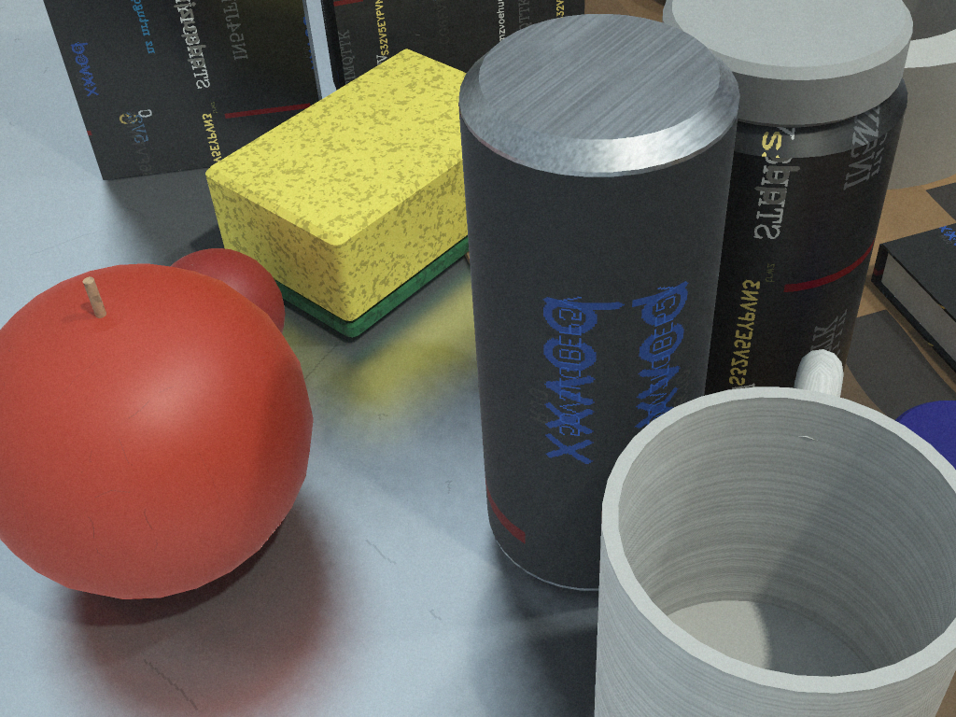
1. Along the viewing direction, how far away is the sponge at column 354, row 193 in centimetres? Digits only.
35.5
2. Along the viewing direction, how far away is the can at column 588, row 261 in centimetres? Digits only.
21.7
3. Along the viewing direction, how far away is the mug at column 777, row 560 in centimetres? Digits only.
27.3
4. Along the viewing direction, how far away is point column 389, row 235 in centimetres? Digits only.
35.6
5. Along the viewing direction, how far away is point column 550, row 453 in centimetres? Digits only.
25.8
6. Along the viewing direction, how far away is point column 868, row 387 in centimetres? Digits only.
34.1
